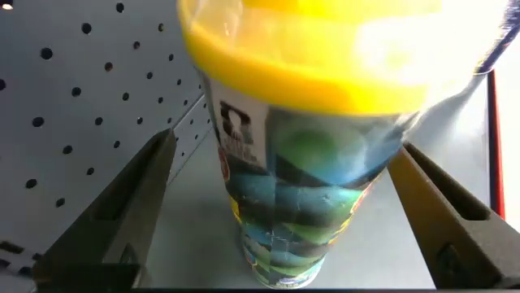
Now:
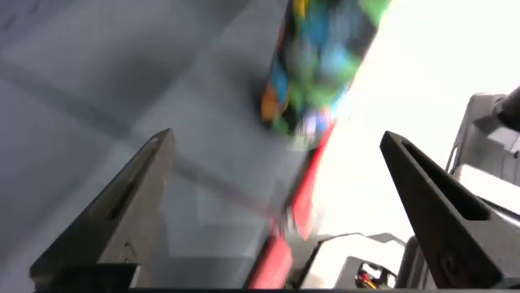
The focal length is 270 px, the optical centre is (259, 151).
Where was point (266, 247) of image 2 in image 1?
out of view
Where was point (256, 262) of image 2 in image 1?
out of view
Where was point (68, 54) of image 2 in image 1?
[170, 268]
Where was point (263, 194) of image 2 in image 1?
out of view
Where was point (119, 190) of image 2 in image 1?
on the gripper
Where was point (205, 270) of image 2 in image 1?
out of view
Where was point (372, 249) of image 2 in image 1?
out of view
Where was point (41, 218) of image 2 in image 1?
out of view
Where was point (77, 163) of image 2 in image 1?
out of view
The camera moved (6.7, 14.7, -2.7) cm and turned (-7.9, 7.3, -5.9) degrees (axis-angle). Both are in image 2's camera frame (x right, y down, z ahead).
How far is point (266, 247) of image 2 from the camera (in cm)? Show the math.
Same point in image 1: out of view, so can't triangulate
Estimated depth: about 19.0 cm
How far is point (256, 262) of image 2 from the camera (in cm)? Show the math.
Same point in image 1: out of view, so can't triangulate
Estimated depth: about 18.4 cm
